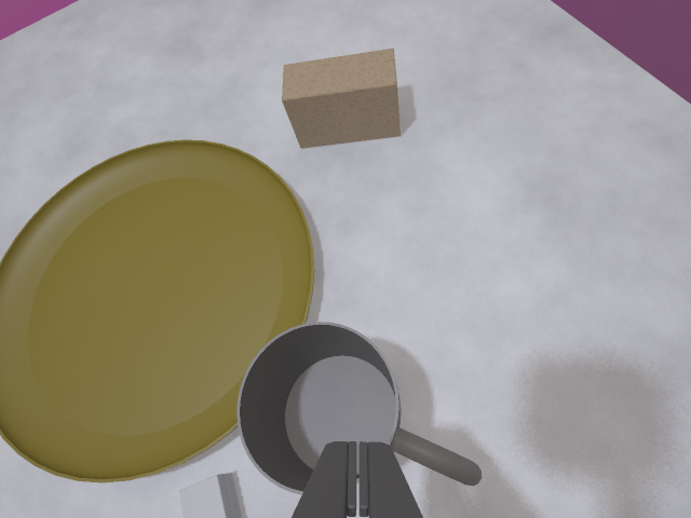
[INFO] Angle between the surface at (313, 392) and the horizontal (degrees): 0
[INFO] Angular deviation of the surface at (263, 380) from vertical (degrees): 1
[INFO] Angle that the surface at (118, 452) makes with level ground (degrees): 20
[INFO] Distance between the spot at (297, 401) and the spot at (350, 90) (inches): 8
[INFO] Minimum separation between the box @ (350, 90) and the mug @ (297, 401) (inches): 6
